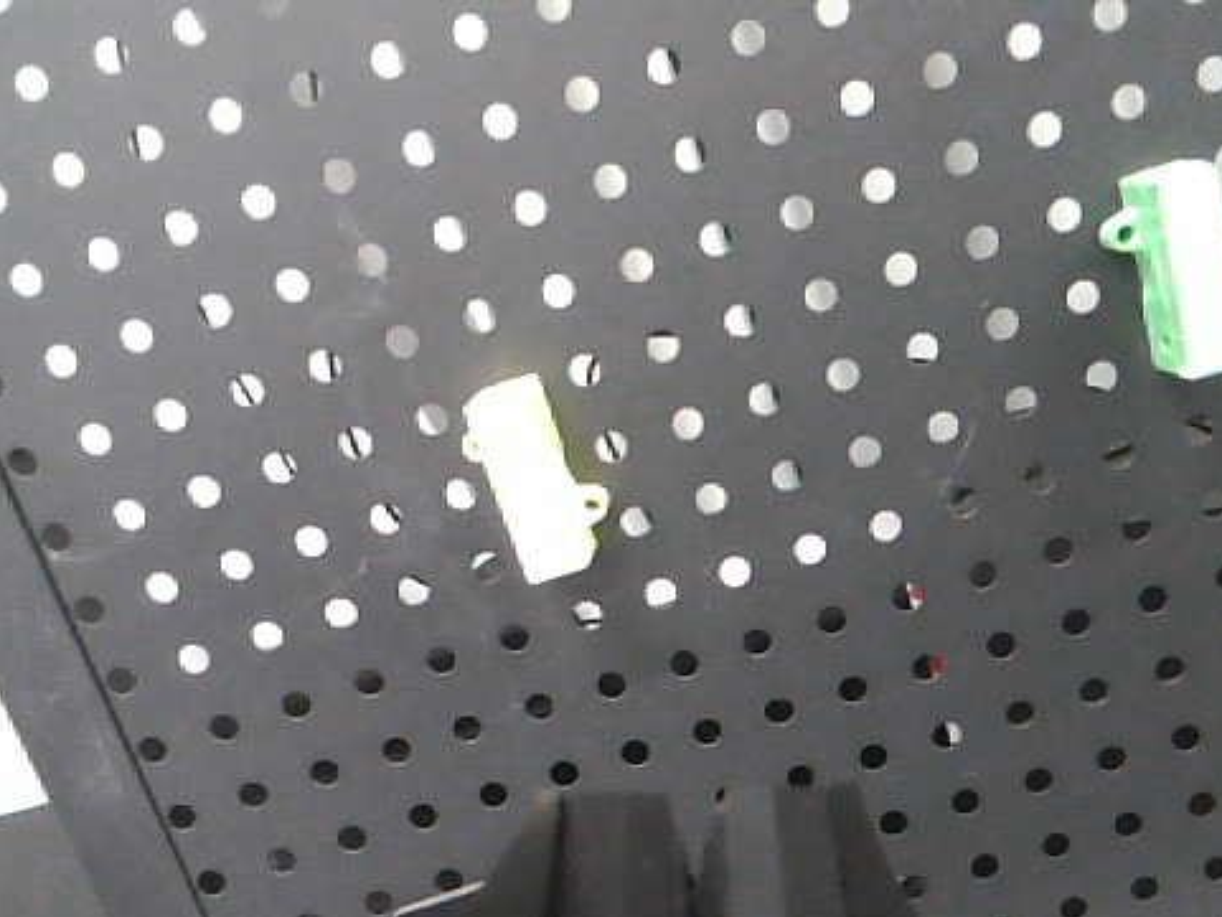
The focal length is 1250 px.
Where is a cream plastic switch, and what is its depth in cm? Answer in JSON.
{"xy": [552, 509], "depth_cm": 23.0}
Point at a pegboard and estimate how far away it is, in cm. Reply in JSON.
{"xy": [1162, 659], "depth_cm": 26.5}
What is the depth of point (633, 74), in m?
0.227
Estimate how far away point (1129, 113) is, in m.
0.235
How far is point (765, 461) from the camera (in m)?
0.246
